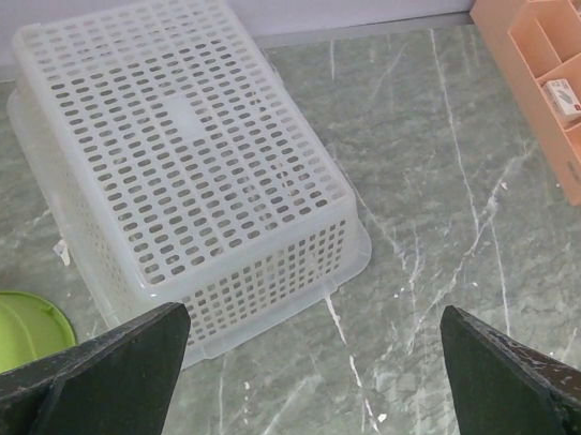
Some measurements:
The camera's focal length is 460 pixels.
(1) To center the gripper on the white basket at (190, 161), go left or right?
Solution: left
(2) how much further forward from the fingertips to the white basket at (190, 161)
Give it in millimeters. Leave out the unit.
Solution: 220
